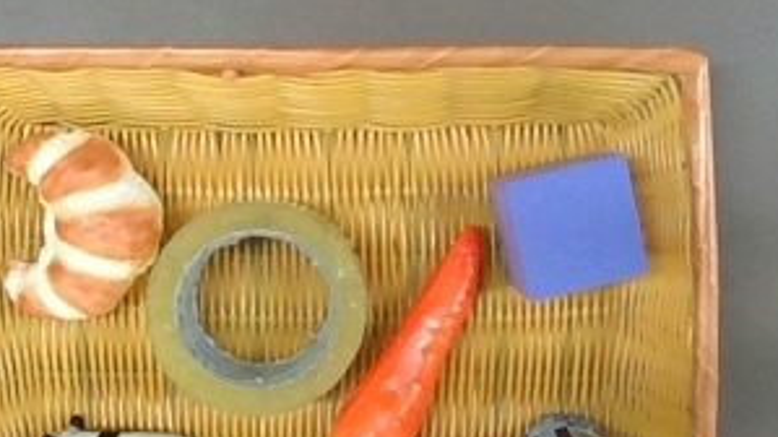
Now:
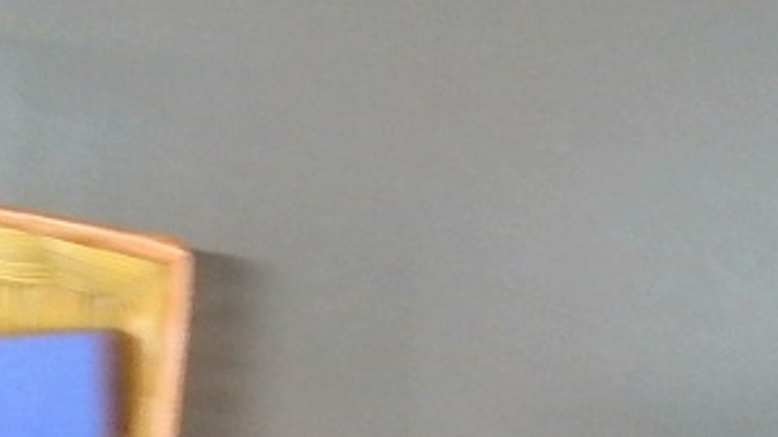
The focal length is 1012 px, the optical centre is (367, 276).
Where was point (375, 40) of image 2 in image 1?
out of view
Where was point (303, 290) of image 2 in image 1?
[766, 84]
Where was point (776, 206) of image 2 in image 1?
out of view
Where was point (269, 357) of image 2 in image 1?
[742, 156]
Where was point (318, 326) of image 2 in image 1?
out of view
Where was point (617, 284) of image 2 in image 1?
out of view
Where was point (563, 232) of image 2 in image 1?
out of view
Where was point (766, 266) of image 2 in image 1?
out of view
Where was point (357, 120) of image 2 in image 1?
out of view
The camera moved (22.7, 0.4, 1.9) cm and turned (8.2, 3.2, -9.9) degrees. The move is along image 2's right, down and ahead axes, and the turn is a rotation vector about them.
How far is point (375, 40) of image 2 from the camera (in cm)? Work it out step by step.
In image 1: out of view, so can't triangulate
Estimated depth ≈ 54.6 cm
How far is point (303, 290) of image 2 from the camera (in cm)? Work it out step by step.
In image 1: (766, 84)
Lens distortion: small
Without the rotation = (766, 84) rotated by (-8.2, -3.2, 9.9) degrees = (712, 297)
Disparity in x = 712 − 303 = 409 px
Pixels from centre = 712 − 367 = 345 px
Depth = (focal length × move right − pixels from centre × move ahead) / disparity = (1012 × 22.7 − 345 × 1.9) / 409 = (22972.4 − 655.5) / 409 = 22316.9 / 409 = 54.6 cm
